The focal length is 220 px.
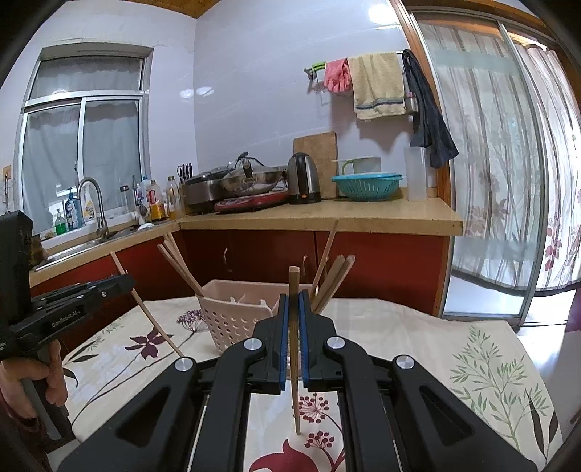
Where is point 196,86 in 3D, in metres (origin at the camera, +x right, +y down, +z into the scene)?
(-0.839, -1.385, 1.450)

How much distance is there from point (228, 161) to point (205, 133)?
384 mm

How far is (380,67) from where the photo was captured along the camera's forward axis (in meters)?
0.732

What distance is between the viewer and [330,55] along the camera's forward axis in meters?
0.890

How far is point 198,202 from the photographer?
3.689ft

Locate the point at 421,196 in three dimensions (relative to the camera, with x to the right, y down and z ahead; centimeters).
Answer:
(48.6, -18.3, 73.0)

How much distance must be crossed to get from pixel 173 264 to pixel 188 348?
0.723ft

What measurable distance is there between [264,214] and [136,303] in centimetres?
70.3

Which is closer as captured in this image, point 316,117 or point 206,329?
point 206,329

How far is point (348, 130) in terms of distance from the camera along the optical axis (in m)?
1.010

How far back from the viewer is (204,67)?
1.350 metres

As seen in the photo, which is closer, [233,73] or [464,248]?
[464,248]

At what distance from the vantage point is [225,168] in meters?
1.212

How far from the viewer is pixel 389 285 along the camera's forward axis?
0.570 metres

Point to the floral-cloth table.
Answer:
[471,362]

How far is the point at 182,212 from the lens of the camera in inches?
46.31

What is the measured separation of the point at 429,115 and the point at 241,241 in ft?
3.131

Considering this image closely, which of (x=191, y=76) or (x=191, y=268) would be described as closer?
(x=191, y=268)

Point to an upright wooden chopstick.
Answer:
(293, 349)
